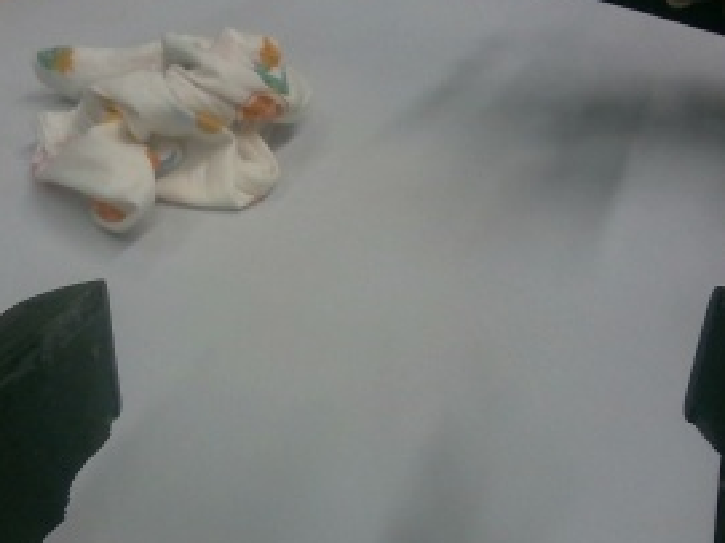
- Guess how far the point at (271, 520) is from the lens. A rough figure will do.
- Around 17 centimetres
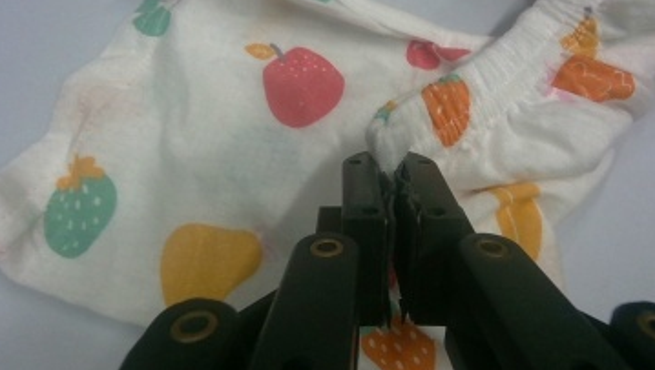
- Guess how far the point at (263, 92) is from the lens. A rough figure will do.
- Around 14 centimetres
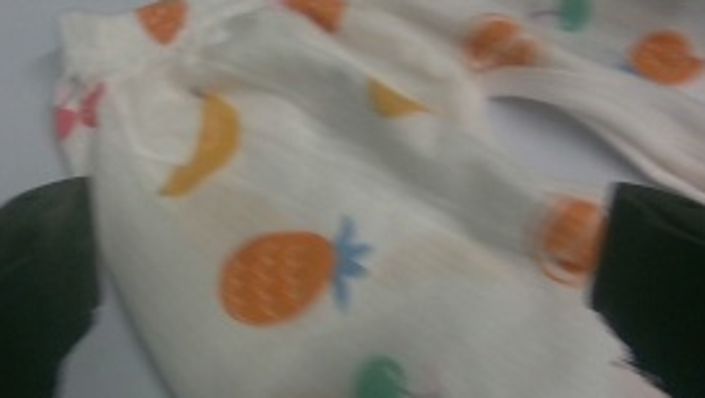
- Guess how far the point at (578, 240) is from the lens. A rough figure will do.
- Around 16 centimetres
